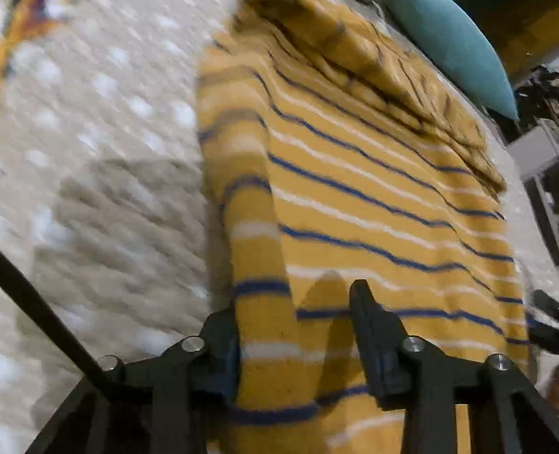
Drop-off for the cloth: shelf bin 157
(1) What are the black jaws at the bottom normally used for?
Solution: They are used for gripping and holding objects.
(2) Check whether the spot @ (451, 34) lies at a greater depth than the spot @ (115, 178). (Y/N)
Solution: Y
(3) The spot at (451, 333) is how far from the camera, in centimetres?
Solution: 16.1 centimetres
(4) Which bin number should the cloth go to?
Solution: The cloth should go to shelf bin 157.
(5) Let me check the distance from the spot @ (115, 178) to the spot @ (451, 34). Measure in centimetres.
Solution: 63.6 centimetres
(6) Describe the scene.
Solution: A mustard-yellow cloth with navy and white stripes lies folded on a mottled grey and white surface. Two black gripper fingers reach in from the bottom edge. Part of a rounded, grey-teal object shows at the top right.
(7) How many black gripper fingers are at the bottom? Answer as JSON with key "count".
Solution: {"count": 2}
